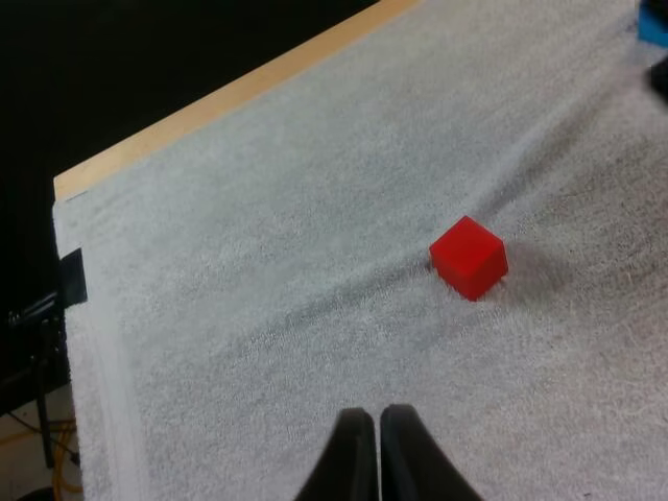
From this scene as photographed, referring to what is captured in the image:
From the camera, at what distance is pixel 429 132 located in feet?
1.911

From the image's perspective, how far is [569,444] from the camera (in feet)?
1.309

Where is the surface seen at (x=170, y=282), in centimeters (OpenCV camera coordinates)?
(-16.3, 1.9, 58.8)

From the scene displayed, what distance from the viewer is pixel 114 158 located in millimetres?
725

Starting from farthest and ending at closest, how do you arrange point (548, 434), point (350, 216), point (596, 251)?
point (350, 216)
point (596, 251)
point (548, 434)

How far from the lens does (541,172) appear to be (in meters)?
0.518

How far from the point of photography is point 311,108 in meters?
0.655

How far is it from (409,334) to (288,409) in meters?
0.106

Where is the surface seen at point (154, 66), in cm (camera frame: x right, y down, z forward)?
(-24.2, -24.7, 80.7)

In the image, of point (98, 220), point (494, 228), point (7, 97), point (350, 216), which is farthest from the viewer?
point (7, 97)

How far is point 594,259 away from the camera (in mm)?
462

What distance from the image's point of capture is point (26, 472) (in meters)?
1.392

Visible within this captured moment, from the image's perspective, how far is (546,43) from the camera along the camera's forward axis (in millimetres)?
594

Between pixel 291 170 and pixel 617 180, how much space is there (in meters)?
0.290

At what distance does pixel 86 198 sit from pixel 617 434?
57.1 centimetres

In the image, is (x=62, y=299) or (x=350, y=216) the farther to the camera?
(x=62, y=299)

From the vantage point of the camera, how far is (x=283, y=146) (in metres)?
0.637

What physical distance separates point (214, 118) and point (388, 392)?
1.292 ft

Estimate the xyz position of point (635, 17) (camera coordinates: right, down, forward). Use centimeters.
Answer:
(25.9, -22.0, 57.5)

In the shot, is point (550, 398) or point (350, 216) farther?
point (350, 216)

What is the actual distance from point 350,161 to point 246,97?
17.9cm

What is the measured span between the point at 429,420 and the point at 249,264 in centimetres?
22.1

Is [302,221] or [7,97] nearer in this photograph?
[302,221]
